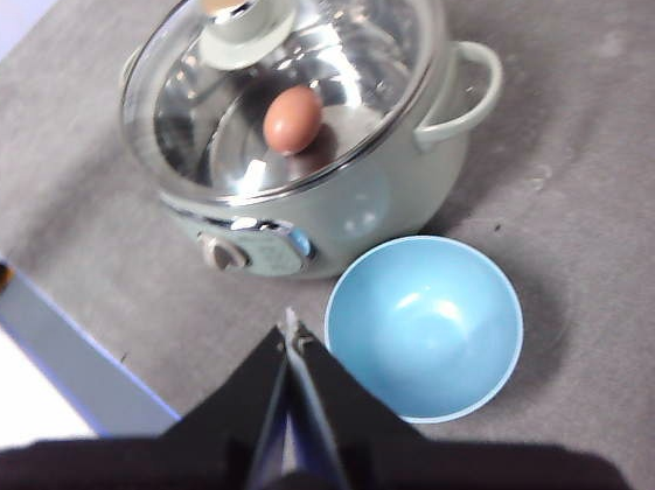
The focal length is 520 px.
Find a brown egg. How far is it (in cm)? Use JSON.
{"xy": [293, 119], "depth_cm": 40.2}
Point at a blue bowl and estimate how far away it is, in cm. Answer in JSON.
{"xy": [425, 317], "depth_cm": 37.4}
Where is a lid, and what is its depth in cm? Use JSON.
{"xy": [345, 27], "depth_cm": 40.6}
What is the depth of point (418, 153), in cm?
32.9
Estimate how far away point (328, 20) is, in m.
0.410
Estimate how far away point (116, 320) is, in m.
0.489
